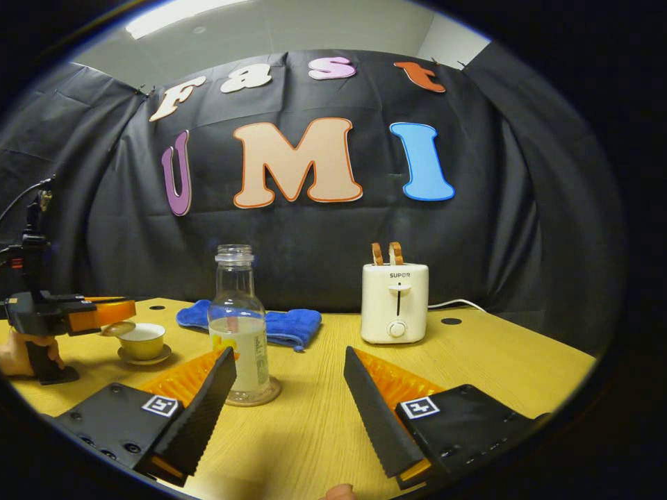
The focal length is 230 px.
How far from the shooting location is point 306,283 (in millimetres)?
627

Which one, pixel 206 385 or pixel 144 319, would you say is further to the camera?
pixel 144 319

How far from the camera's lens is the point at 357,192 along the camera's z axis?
59.3 cm

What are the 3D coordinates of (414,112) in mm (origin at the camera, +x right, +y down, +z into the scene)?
(299, -522, 583)

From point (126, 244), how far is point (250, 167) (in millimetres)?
716

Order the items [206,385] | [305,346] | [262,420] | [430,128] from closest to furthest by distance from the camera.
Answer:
[206,385], [262,420], [305,346], [430,128]

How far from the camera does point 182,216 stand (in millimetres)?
634

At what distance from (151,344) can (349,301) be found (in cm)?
52.4

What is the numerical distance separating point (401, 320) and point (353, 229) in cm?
31.8

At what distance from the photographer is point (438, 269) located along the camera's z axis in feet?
1.943

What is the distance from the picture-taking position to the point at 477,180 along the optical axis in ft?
1.852

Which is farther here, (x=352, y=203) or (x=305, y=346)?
(x=352, y=203)

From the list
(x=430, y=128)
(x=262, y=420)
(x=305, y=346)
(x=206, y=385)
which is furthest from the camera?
(x=430, y=128)

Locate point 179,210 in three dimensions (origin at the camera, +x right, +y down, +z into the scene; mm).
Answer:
(-525, -161, 620)

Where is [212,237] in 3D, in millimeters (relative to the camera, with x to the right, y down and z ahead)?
(-383, -47, 631)

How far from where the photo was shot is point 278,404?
0.199 meters

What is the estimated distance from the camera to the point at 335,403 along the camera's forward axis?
0.210m

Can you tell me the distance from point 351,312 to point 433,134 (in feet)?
2.279

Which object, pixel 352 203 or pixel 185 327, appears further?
pixel 352 203

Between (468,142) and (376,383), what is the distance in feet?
2.676

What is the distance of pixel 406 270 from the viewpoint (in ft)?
1.226

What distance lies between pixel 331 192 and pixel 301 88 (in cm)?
49.5

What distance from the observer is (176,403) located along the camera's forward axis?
5.2cm
